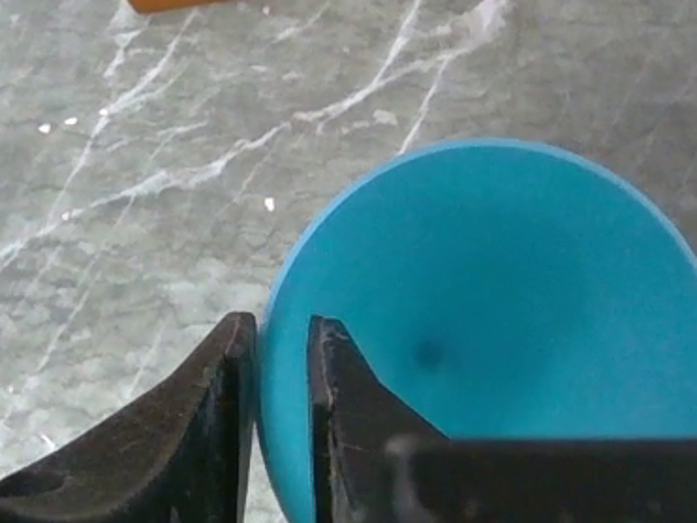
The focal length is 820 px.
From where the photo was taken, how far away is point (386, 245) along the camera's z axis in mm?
155

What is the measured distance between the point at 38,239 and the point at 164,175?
0.06m

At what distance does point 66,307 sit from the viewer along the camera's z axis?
30.7cm

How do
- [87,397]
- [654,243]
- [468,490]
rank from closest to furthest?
[468,490], [654,243], [87,397]

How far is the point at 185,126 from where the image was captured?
0.31 m

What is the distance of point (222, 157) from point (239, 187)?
1.3 centimetres

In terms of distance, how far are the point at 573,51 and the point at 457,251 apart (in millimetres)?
177

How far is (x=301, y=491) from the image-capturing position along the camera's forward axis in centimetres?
14.2

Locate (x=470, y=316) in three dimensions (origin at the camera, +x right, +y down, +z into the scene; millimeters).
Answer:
(25, 11, 171)

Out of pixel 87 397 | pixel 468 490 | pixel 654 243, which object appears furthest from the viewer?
pixel 87 397

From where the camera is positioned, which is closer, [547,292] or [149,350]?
[547,292]

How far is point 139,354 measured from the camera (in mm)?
306

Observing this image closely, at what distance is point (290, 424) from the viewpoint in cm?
14.2

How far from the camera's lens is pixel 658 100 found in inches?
12.04

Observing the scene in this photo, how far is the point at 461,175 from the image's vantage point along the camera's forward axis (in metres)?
0.15

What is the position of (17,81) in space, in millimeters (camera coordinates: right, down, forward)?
(-130, -70, 311)

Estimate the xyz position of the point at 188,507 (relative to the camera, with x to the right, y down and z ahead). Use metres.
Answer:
(-0.017, 0.025, 0.084)

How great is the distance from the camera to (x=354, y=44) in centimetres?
30.9

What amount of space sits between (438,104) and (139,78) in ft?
0.38

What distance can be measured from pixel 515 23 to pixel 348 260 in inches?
7.52

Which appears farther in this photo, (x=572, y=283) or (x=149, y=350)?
(x=149, y=350)

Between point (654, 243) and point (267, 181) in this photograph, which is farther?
point (267, 181)

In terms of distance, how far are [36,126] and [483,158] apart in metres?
0.22
